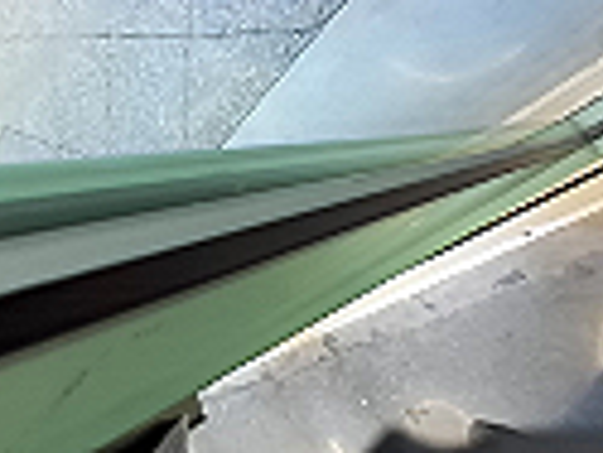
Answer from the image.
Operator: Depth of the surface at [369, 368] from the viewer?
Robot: about 1.28 m
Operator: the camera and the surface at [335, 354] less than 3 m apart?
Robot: yep
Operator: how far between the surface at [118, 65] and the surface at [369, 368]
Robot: about 1.19 m
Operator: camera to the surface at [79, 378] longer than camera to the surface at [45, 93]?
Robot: nope
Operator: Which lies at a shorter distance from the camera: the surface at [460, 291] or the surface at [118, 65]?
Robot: the surface at [460, 291]
